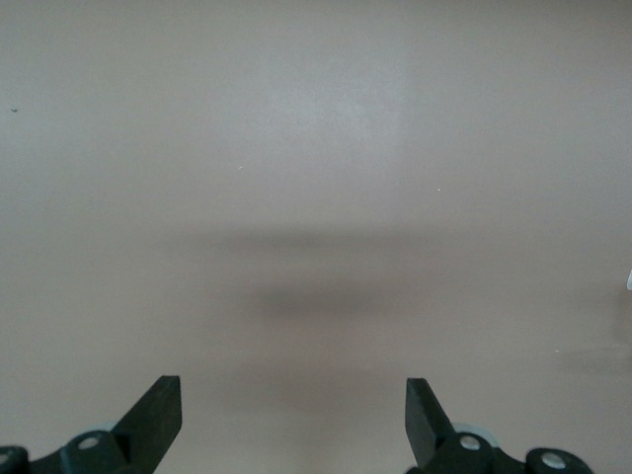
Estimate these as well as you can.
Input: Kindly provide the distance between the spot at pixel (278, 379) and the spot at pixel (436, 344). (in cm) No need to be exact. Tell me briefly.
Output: 24 centimetres or so.
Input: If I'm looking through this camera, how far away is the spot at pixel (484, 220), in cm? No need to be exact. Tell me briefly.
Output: 53 centimetres from the camera.
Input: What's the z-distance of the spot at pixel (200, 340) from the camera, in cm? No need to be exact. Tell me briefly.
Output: Roughly 57 centimetres.
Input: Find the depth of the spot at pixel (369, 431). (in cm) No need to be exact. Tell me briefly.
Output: About 60 centimetres from the camera.
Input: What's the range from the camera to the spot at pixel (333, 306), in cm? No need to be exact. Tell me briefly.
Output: It's 56 centimetres away.
